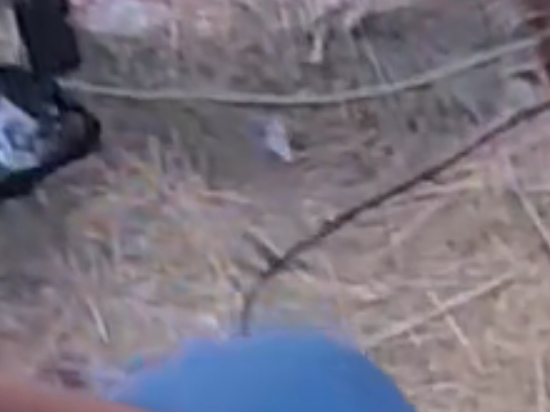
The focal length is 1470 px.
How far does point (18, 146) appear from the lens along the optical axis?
51.01 inches

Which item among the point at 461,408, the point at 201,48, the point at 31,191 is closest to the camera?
the point at 461,408

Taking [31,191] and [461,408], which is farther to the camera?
[31,191]

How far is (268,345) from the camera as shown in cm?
56.0

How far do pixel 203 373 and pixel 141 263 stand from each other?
707mm

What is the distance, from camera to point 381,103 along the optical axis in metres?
1.388

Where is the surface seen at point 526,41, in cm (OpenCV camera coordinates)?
(24.6, -16.2, 143.2)

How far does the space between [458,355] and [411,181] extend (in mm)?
219

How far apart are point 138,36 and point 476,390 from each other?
531mm

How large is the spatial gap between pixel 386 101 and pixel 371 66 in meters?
0.089

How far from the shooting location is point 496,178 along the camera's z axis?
130.1 centimetres

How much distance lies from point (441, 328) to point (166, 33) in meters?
0.453

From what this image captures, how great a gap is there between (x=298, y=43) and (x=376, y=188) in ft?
0.812

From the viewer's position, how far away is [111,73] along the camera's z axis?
1.439 m

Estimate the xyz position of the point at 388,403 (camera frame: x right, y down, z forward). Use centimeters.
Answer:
(4.3, 7.5, 55.6)

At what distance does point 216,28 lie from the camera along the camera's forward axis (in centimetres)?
147.0

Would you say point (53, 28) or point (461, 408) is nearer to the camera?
point (461, 408)

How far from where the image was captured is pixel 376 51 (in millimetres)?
1475

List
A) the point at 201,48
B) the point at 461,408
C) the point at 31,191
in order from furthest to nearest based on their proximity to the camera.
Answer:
the point at 201,48
the point at 31,191
the point at 461,408

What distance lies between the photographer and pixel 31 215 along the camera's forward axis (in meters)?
1.280

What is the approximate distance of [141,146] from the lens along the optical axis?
4.532ft

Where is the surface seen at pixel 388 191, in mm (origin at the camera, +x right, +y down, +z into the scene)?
(104, -14, 1340)

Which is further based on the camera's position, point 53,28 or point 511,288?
point 53,28
